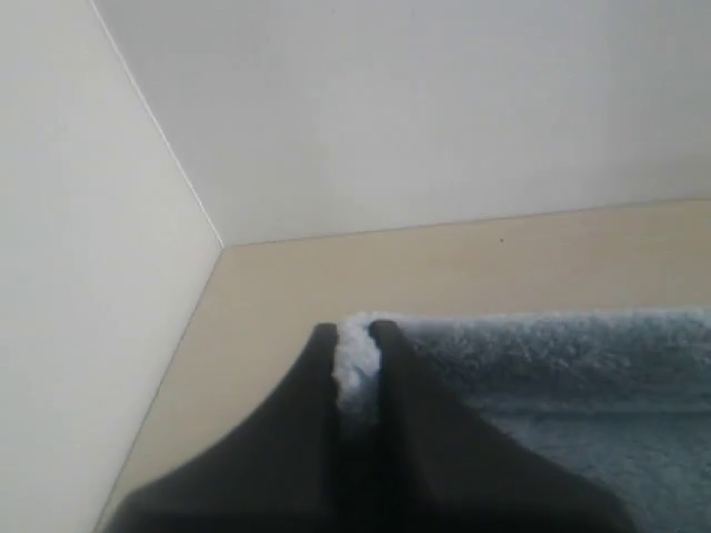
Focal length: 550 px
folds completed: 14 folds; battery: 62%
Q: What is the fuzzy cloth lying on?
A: A beige surface
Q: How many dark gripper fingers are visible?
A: Two
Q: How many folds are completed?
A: 14 folds have been completed.
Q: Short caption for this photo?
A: Gripper over a folded grey-blue cloth
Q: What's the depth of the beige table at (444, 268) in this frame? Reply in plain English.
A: The photo places the beige table at (444, 268) at a depth of 727 mm.
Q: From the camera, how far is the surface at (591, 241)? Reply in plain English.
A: From the viewpoint of this photo, the surface at (591, 241) is 698 mm away.
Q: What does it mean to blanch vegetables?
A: Boil briefly, then chill in ice water
